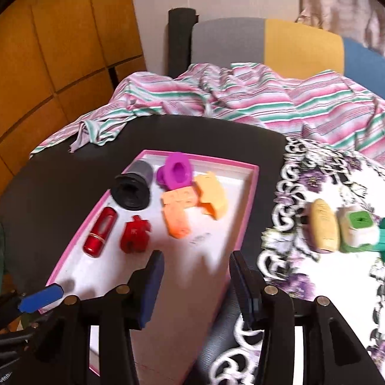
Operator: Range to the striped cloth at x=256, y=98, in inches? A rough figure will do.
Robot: I'd estimate 19 inches.
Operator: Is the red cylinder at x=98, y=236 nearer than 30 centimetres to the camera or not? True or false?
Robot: true
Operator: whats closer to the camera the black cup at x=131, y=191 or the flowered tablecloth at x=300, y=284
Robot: The flowered tablecloth is nearer.
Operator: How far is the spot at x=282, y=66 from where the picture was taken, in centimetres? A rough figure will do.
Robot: Roughly 59 centimetres from the viewpoint.
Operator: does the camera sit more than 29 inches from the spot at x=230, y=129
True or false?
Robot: false
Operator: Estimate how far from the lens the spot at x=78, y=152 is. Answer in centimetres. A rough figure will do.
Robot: Somewhere near 42 centimetres.
